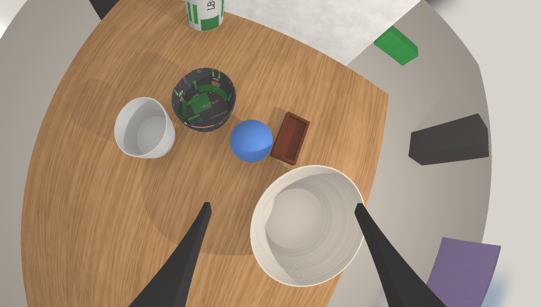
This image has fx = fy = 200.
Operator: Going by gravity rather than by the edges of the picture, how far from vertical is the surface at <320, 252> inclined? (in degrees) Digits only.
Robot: 27
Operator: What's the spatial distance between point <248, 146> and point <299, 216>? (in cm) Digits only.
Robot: 13
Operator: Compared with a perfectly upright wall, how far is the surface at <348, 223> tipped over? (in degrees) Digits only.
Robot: 21
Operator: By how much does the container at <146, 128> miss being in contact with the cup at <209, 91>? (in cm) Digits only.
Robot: 1
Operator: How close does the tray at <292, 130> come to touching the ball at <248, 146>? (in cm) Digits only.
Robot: 1
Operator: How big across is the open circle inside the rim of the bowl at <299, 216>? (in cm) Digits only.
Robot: 15
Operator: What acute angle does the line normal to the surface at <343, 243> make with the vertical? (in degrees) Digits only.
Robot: 70
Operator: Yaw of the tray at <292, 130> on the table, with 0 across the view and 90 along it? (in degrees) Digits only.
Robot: 69
